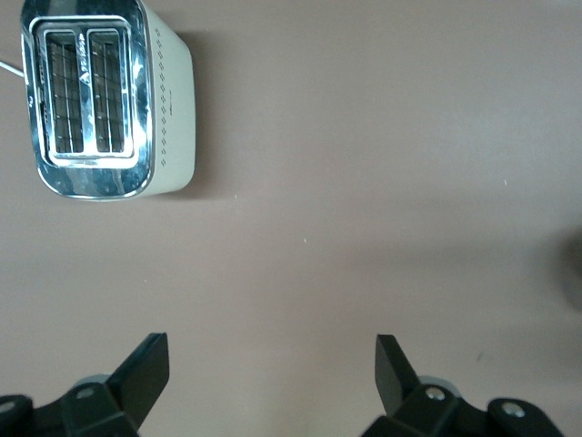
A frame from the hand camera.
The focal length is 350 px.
If you measured from the camera, would pixel (149, 418) or pixel (318, 98) be closer? pixel (318, 98)
Pixel (545, 252) is how far from the camera, in centimeters? 58.6
What's the camera depth reading for pixel (303, 405), in centimeters? 65.2
what depth is pixel (290, 169) at
I need it in centimeters. 59.0
Pixel (354, 102) — depth, in centimeters? 56.9
From the camera, how far is pixel (20, 198), in centimeters? 62.6
How far does pixel (290, 169) sit from pixel (545, 252), in centimeters? 44.9
